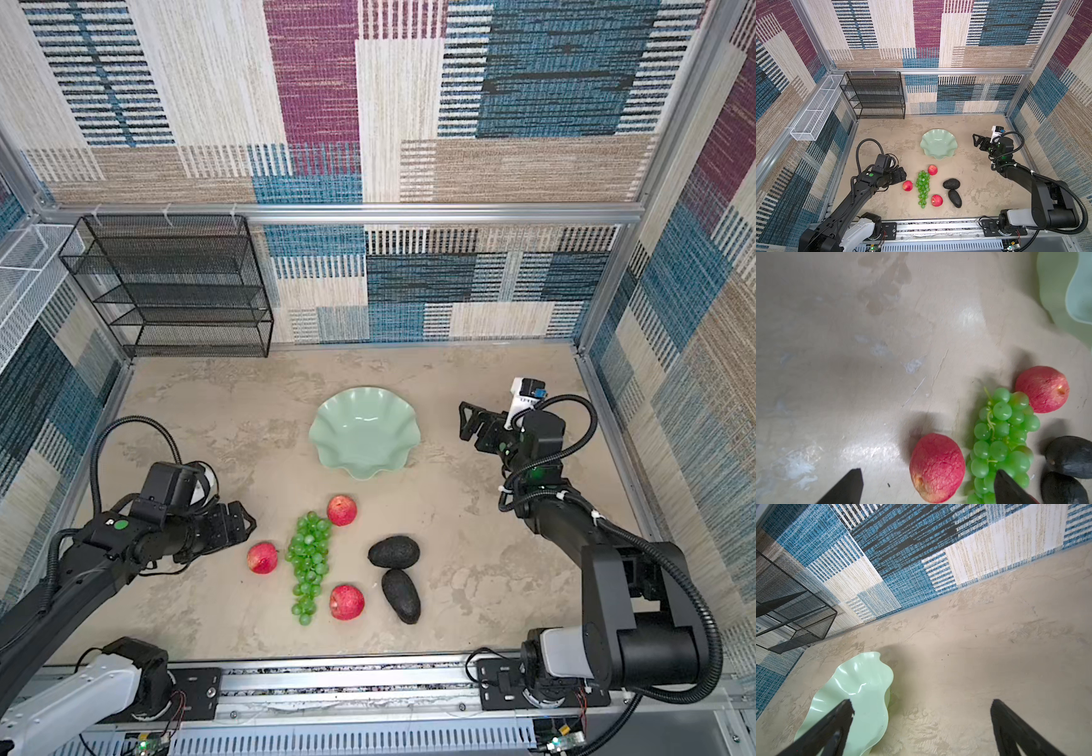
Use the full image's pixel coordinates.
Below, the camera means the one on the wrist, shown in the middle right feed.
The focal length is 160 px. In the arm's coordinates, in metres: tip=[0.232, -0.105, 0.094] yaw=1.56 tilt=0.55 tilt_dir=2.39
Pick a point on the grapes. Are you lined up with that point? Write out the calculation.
Grapes: pixel (1000, 437)
Where the gripper would land: (895, 433)
Error right in the picture ≈ 0.109 m
Error up in the picture ≈ -0.009 m
Picture right, in the arm's axes = (cos(yaw), sin(yaw)) = (cos(1.56), sin(1.56)) = (0.011, 1.000)
Picture up, in the arm's axes = (-sin(yaw), cos(yaw)) = (-1.000, 0.011)
Move = error right × picture right + error up × picture up = 0.109 × (0.011, 1.000) + (-0.009) × (-1.000, 0.011) = (0.010, 0.109) m
Target = tip + move = (0.232, -0.105) + (0.010, 0.109) = (0.242, 0.004) m
Distance to move = √(0.010² + 0.109²) = 0.109 m
Lined up (within 0.02 m)? 0.109 ≥ 0.02, so no
